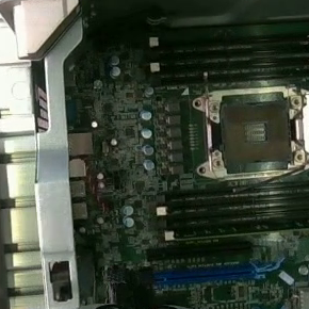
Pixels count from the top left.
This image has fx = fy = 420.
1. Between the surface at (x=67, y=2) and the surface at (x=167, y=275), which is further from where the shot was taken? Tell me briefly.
The surface at (x=167, y=275) lies farther out.
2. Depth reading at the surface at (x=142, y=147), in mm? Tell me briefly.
Close to 351 mm.
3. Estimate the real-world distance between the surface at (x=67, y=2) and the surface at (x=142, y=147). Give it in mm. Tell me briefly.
roughly 169 mm
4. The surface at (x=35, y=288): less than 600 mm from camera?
yes
